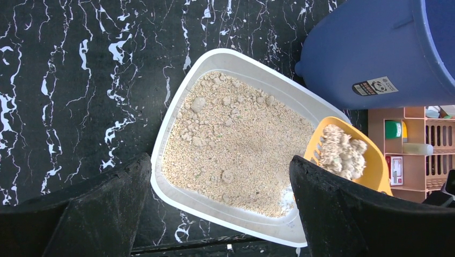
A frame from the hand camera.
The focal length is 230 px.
Tell me the sideways offset of the bucket seen at (x=376, y=63) relative to the end effector. Use a full sentence.
Centering the tool tip on the bucket seen at (x=376, y=63) calls for a sideways translation of 21.7 centimetres to the right.

what's the forward distance to the yellow slotted plastic scoop from the fingertips along the tool axis
Use a full sentence.
Along where the gripper points, the separation between its tips and the yellow slotted plastic scoop is 4.2 centimetres.

need to line the fingers up with the yellow slotted plastic scoop, which way, left or right? Use a full sentence.
Aligning the TCP with the yellow slotted plastic scoop requires a shift to the right.

Along the gripper's pointing direction, how far is the fingertip plane from the bucket seen at (x=376, y=63)? Use a full sentence.
Along the tool axis, the bucket seen at (x=376, y=63) sits beyond the tool tip by 19.5 centimetres.

